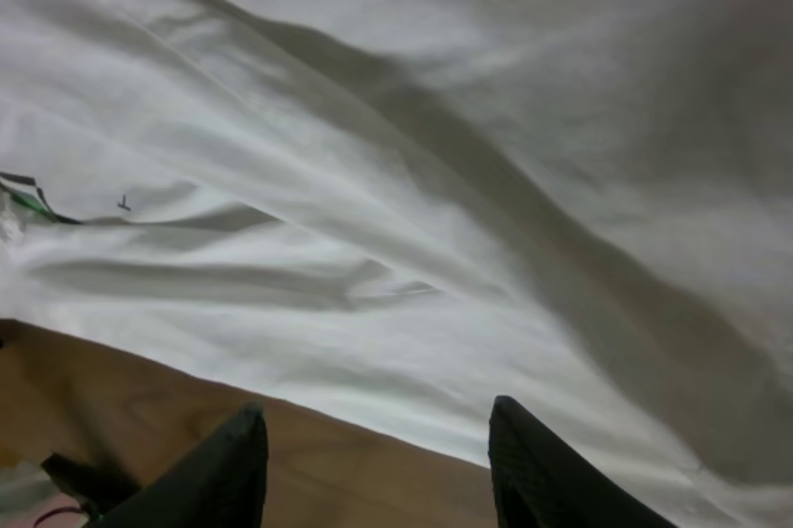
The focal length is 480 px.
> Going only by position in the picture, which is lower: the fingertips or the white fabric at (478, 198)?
The fingertips
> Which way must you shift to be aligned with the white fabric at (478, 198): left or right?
Right
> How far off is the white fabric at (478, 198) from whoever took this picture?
16.0 centimetres
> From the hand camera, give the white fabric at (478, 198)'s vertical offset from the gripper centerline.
Up 2.4 centimetres
